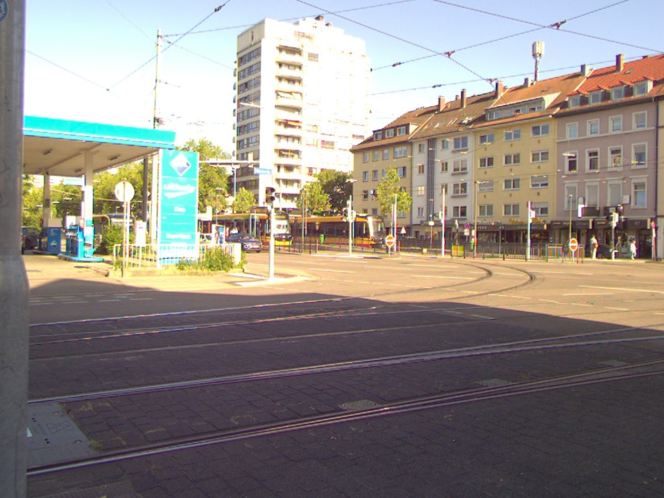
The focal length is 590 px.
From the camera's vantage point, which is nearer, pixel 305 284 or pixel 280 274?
pixel 305 284

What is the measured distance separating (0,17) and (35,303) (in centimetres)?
1059

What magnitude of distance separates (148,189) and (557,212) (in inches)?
1902

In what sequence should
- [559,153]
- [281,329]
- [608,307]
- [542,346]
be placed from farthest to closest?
[559,153] > [608,307] > [281,329] > [542,346]

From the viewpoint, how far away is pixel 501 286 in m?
16.0

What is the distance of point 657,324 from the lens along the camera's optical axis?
32.6 ft

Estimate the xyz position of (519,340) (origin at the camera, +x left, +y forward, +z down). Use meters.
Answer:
(-2.35, 7.99, 1.12)

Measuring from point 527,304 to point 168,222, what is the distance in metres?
11.8

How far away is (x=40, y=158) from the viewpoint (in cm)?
2893

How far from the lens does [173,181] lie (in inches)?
759

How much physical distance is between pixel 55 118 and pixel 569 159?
2343 inches

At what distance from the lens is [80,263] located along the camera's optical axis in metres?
20.6

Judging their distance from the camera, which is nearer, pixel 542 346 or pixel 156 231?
pixel 542 346

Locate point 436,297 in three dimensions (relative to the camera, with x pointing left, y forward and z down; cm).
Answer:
(-214, 1292, 97)

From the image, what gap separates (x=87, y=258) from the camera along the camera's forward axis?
77.7 ft

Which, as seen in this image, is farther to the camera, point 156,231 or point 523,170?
point 523,170

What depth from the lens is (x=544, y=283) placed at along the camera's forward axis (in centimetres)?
1690

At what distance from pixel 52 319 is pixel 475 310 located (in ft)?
23.0

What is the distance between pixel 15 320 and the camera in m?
8.26

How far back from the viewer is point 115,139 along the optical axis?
22.2 meters

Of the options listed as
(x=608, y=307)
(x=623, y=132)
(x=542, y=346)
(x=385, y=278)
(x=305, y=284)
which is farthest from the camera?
(x=623, y=132)

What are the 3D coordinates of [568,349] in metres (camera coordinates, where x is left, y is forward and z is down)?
(-2.82, 7.63, 1.15)

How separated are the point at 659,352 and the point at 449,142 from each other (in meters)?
72.3
